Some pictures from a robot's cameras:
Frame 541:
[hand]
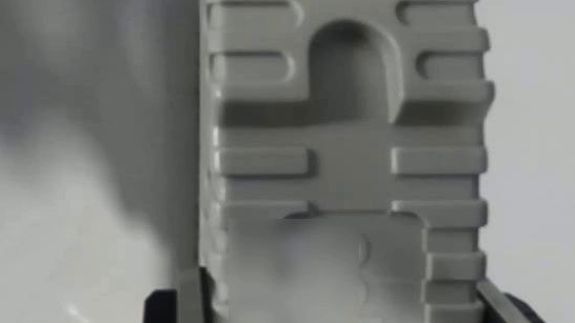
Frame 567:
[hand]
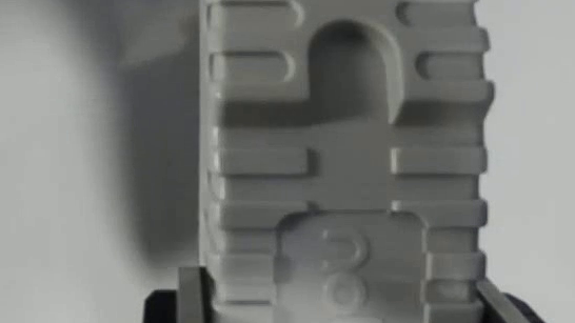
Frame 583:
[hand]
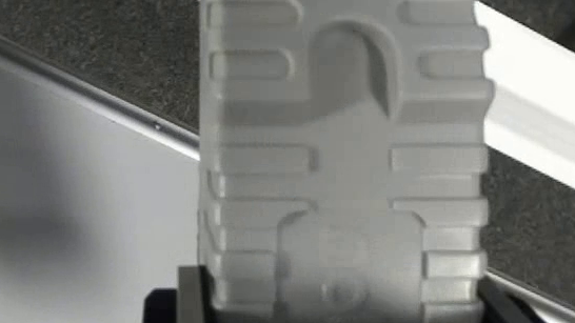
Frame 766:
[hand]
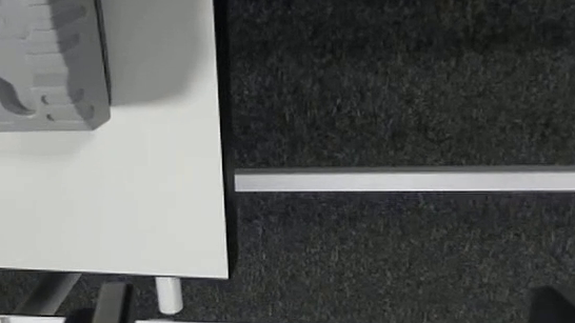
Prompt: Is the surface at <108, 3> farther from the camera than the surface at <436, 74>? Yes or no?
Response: no

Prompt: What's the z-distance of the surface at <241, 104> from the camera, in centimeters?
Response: 117.7 cm

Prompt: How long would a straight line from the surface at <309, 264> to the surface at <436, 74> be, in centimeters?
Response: 37.1 cm

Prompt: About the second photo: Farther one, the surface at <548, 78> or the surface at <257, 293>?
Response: the surface at <548, 78>

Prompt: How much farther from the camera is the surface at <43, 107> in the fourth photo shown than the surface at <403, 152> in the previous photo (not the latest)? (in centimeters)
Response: 17.0 cm

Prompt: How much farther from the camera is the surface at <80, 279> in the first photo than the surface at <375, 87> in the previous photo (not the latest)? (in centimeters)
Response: 3.7 cm

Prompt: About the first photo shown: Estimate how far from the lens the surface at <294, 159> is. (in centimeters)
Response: 14.7 cm

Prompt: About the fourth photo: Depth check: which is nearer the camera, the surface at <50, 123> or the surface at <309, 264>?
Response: the surface at <50, 123>

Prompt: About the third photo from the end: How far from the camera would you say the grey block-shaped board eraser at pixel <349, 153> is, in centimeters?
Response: 15.1 cm

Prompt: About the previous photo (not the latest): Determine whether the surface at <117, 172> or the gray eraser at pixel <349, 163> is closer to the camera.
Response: the gray eraser at pixel <349, 163>

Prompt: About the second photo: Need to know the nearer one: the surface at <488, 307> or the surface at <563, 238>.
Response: the surface at <488, 307>

